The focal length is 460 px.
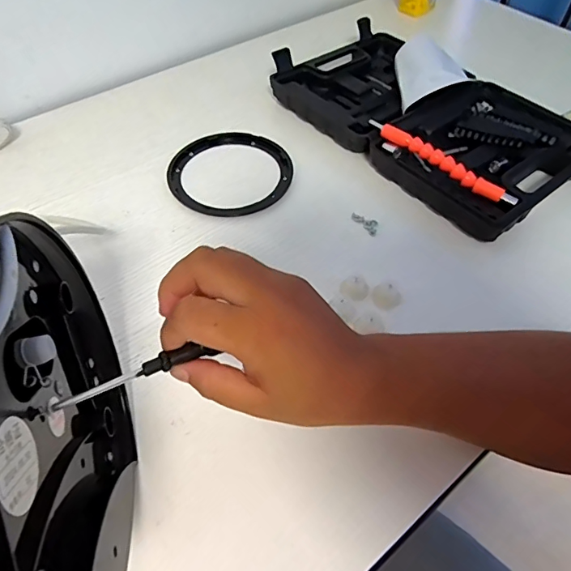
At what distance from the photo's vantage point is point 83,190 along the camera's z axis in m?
0.488

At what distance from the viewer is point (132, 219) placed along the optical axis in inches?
18.11

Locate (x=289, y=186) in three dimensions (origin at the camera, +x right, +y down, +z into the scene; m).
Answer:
(0.004, -0.106, 0.486)

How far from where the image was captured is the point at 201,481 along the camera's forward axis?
0.308 metres

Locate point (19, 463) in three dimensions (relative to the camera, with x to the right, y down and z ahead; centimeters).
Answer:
(-10.9, 7.2, 18.9)

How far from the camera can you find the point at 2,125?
51.2 cm

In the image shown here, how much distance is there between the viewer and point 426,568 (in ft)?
1.424

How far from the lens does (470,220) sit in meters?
0.434

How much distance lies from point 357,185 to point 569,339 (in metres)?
0.261

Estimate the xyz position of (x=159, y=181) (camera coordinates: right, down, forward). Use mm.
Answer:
(-135, -112, 486)

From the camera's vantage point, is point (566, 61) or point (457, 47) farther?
point (457, 47)

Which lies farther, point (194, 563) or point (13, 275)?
point (194, 563)

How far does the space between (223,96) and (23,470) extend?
0.544 metres

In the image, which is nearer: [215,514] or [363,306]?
[215,514]

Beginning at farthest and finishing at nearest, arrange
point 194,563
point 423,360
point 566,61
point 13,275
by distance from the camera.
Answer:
point 566,61 > point 194,563 > point 423,360 > point 13,275

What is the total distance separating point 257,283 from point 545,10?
981mm

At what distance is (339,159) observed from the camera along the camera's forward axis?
52.0 cm

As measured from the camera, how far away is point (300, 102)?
0.543 meters

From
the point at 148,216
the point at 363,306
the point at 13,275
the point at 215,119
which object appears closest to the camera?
the point at 13,275

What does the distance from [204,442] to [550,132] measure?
497 mm

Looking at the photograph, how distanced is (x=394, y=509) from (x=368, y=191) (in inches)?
12.30

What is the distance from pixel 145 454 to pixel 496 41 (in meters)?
1.006

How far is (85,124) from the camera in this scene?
557 mm
